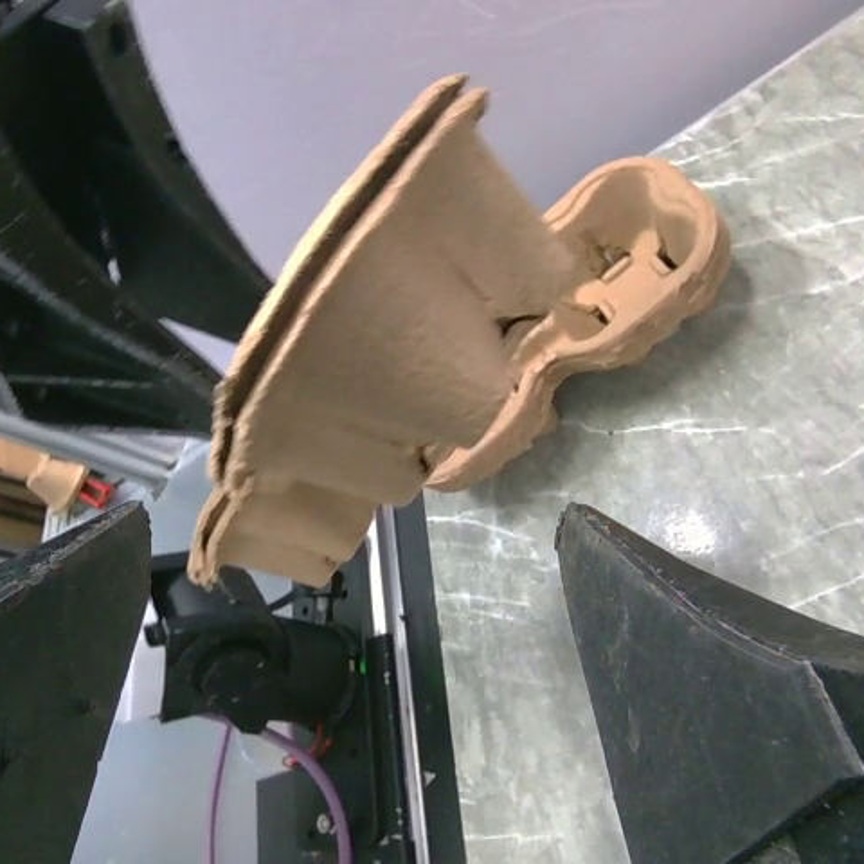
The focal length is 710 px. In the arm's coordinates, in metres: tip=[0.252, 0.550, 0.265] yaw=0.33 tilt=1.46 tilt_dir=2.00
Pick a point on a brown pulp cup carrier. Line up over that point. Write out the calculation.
Brown pulp cup carrier: at (418, 332)
Spot straight below the gripper: (763, 690)
Error right in the image ≈ 0.029 m (measured parallel to the ground, though from here the point appears left of the landing spot)
Error up in the image ≈ 0.026 m
Image right, in the arm's axes = (cos(yaw), sin(yaw)) = (cos(0.33), sin(0.33)) = (0.946, 0.324)
Image up, in the arm's axes = (-sin(yaw), cos(yaw)) = (-0.324, 0.946)
Move = error right × image right + error up × image up = 0.029 × (0.946, 0.324) + 0.026 × (-0.324, 0.946) = (0.019, 0.034) m
Target = tip + move = (0.252, 0.550) + (0.019, 0.034) = (0.271, 0.584) m
Length of the move = √(0.019² + 0.034²) = 0.039 m
Lined up already (within 0.02 m)? 0.039 ≥ 0.02, so no
